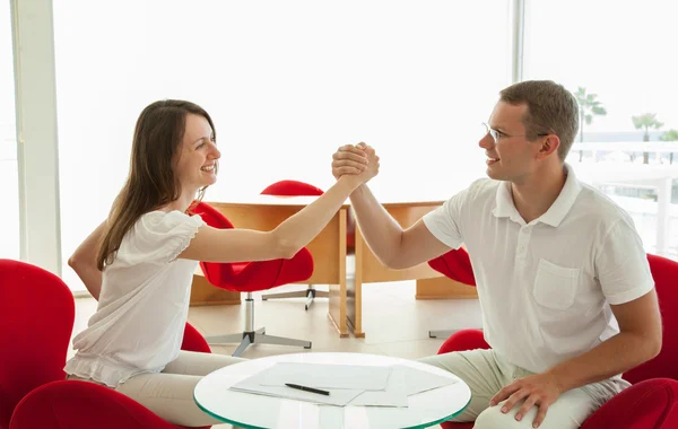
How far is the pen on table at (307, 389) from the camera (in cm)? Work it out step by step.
Endpoints: (284, 384), (329, 393)
Physical span ≈ 10.7 cm
Span in the image = √((329 − 284)² + (393 − 384)²) = 46 px
Focal length ≈ 760 px
Distance from the camera = focal length × physical span / span in the image = 760 × 10.7 / 46 = 176.8 cm
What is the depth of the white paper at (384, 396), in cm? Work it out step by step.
Endpoints: (348, 404), (407, 404)
Physical span ≈ 13.5 cm
Span in the image = 407 − 348 = 59 px
Distance from the camera = focal length × physical span / span in the image = 760 × 13.5 / 59 = 173.9 cm
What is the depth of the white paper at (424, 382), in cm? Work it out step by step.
Endpoints: (394, 366), (454, 382)
Physical span ≈ 15.4 cm
Span in the image = √((454 − 394)² + (382 − 366)²) = 62 px
Distance from the camera = focal length × physical span / span in the image = 760 × 15.4 / 62 = 188.8 cm
